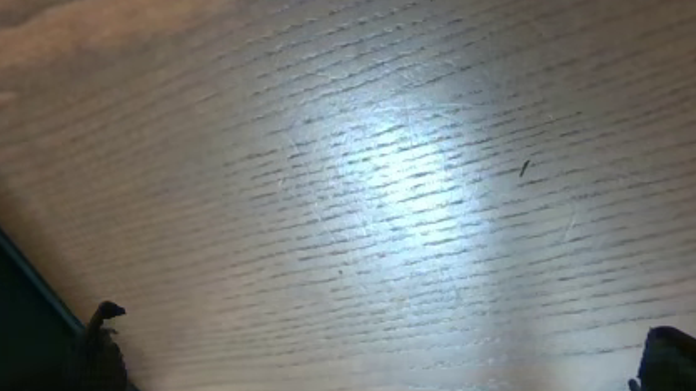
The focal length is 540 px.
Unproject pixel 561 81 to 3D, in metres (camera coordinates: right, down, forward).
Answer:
(0.061, -0.033, 0.150)

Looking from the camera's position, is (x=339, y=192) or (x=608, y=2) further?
(x=339, y=192)

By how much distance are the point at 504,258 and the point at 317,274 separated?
70mm

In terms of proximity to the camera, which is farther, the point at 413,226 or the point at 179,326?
the point at 179,326

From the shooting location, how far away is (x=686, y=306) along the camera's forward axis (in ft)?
0.610

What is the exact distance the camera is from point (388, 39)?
0.153m

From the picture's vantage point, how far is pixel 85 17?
0.550 feet

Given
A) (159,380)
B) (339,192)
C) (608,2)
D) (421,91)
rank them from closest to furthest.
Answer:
(608,2) < (421,91) < (339,192) < (159,380)

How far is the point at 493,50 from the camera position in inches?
5.86

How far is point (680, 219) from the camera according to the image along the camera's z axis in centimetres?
16.8

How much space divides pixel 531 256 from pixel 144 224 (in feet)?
0.473

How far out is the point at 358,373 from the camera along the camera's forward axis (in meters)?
0.239

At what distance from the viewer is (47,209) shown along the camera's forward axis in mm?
217

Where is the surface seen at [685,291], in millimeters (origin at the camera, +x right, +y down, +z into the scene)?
(117, 33, 183)

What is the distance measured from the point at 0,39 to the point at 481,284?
18.2cm

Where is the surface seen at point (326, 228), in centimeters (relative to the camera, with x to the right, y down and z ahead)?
(-0.7, 1.2, 19.6)

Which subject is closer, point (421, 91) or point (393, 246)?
point (421, 91)

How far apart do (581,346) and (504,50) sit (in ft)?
0.404

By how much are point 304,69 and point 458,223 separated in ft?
0.238

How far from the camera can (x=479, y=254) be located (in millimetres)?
190

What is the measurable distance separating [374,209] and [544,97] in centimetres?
6.7

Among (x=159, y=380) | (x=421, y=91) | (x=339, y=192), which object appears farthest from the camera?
(x=159, y=380)

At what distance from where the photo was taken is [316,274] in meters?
0.210
